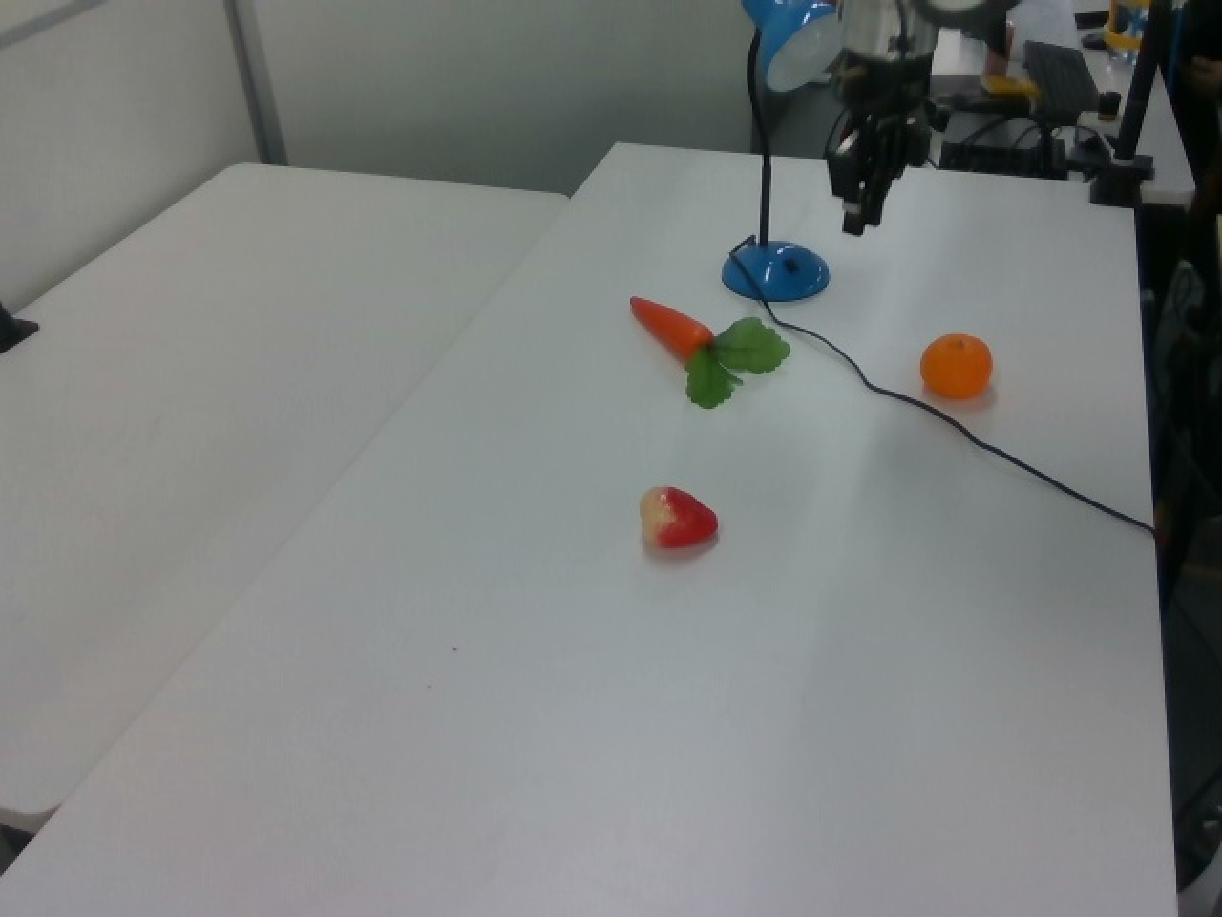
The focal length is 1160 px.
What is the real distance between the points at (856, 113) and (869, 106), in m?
0.015
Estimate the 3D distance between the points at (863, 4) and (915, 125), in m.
0.164
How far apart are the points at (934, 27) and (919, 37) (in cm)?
1.8
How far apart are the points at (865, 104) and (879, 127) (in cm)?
3.3
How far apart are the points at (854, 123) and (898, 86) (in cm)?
5.1
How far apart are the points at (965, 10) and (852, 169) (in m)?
0.203
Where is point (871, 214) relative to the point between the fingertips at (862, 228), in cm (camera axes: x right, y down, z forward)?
1.0, -1.4, 0.2
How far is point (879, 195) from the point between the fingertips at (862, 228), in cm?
3.5
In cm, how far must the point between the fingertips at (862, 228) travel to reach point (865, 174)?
7.1
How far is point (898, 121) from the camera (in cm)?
111.6
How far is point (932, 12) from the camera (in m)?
0.922
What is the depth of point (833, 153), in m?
1.080
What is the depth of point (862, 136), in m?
1.078
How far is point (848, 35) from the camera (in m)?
1.047
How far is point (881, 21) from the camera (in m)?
1.016
